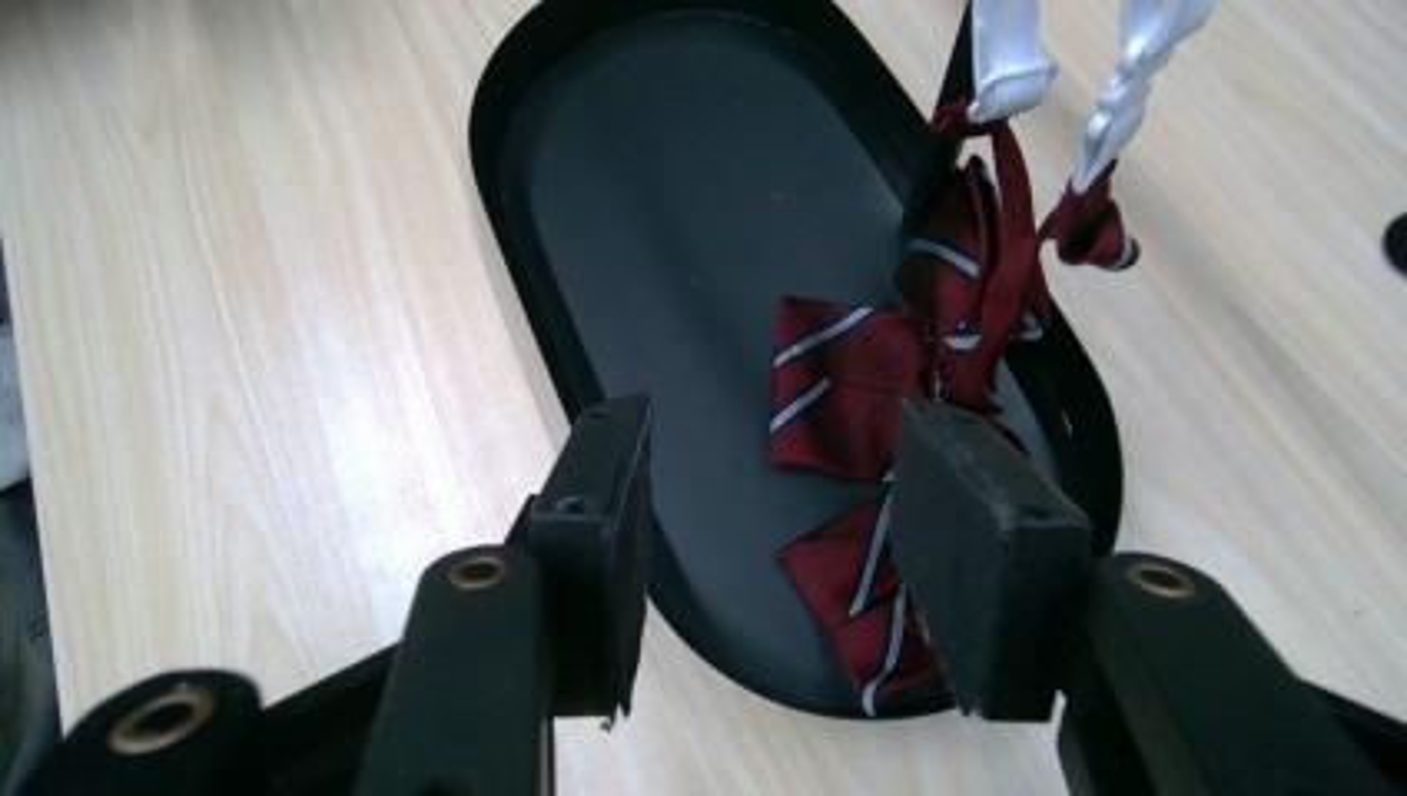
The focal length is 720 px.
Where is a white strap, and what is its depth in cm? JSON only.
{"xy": [1013, 71], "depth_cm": 13.3}
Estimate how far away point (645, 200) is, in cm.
28.7
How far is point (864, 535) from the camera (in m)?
0.23
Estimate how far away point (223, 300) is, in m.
0.29
